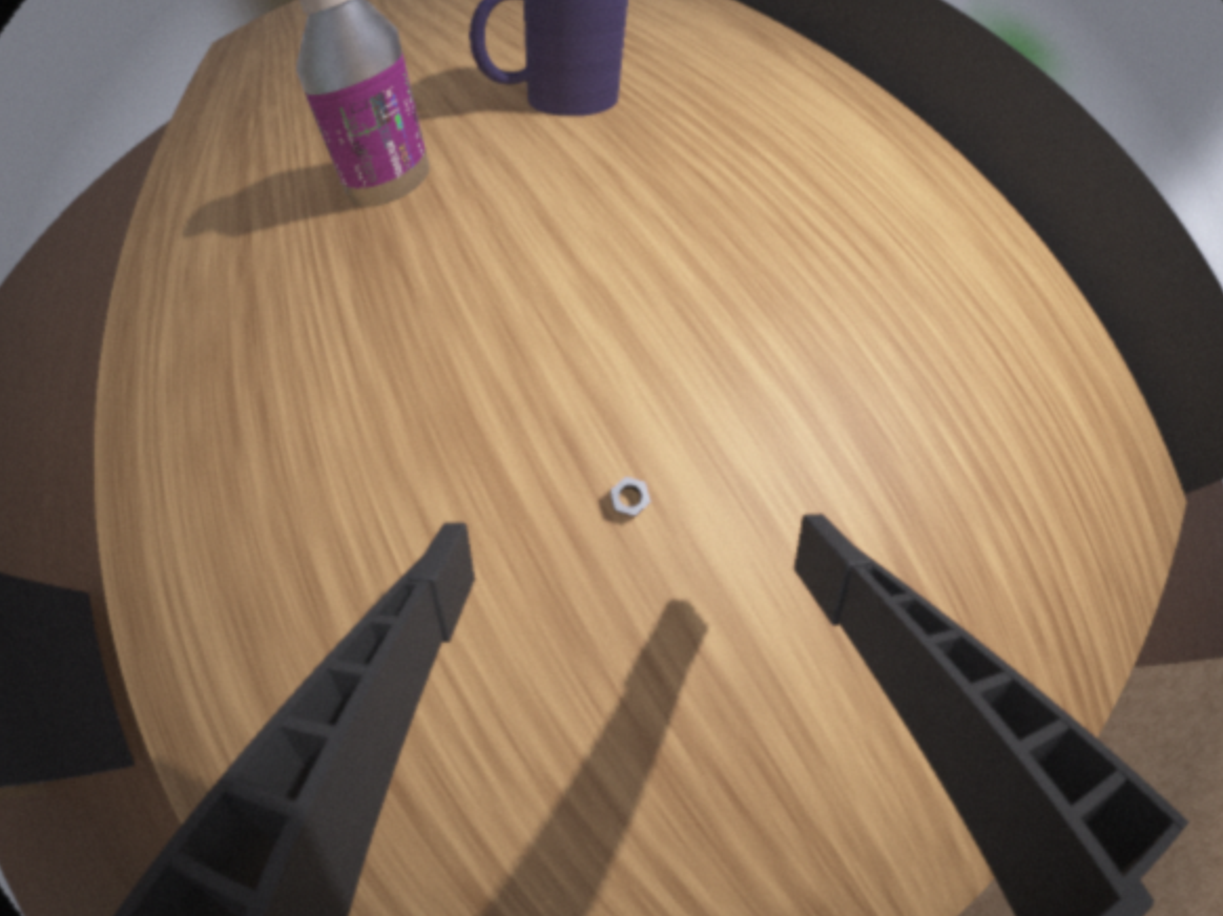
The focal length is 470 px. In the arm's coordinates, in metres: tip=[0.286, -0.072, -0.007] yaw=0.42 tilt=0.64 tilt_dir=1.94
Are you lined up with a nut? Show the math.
Nut: pixel (629, 486)
Spot straight below the gripper: (625, 566)
Offset right in the picture ≈ 0.002 m
Offset up in the picture ≈ 0.030 m
Picture right, in the arm's axes = (cos(yaw), sin(yaw)) = (cos(0.42), sin(0.42)) = (0.913, 0.408)
Picture up, in the arm's axes = (-sin(yaw), cos(yaw)) = (-0.408, 0.913)
Move = offset right × picture right + offset up × picture up = 0.002 × (0.913, 0.408) + 0.030 × (-0.408, 0.913) = (-0.010, 0.028) m
Goal = tip + move = (0.286, -0.072) + (-0.010, 0.028) = (0.276, -0.044) m
Length of the move = √((-0.010)² + 0.028²) = 0.030 m
Lined up (within 0.02 m)? 0.030 ≥ 0.02, so no
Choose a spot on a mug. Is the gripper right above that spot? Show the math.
Mug: pixel (564, 32)
Spot straight below the gripper: (625, 566)
Offset right in the picture ≈ -0.032 m
Offset up in the picture ≈ 0.285 m
Picture right, in the arm's axes = (cos(yaw), sin(yaw)) = (cos(0.42), sin(0.42)) = (0.913, 0.408)
Picture up, in the arm's axes = (-sin(yaw), cos(yaw)) = (-0.408, 0.913)
Move = offset right × picture right + offset up × picture up = -0.032 × (0.913, 0.408) + 0.285 × (-0.408, 0.913) = (-0.145, 0.247) m
Goal = tip + move = (0.286, -0.072) + (-0.145, 0.247) = (0.141, 0.175) m
Length of the move = √((-0.145)² + 0.247²) = 0.286 m
Lined up (within 0.02 m)? 0.286 ≥ 0.02, so no
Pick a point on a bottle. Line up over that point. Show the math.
Bottle: pixel (360, 91)
Spot straight below the gripper: (625, 566)
Offset right in the picture ≈ -0.125 m
Offset up in the picture ≈ 0.199 m
Picture right, in the arm's axes = (cos(yaw), sin(yaw)) = (cos(0.42), sin(0.42)) = (0.913, 0.408)
Picture up, in the arm's axes = (-sin(yaw), cos(yaw)) = (-0.408, 0.913)
Move = offset right × picture right + offset up × picture up = -0.125 × (0.913, 0.408) + 0.199 × (-0.408, 0.913) = (-0.195, 0.131) m
Goal = tip + move = (0.286, -0.072) + (-0.195, 0.131) = (0.091, 0.059) m
Length of the move = √((-0.195)² + 0.131²) = 0.235 m
Lined up to begin with (within 0.02 m)? 0.235 ≥ 0.02, so no
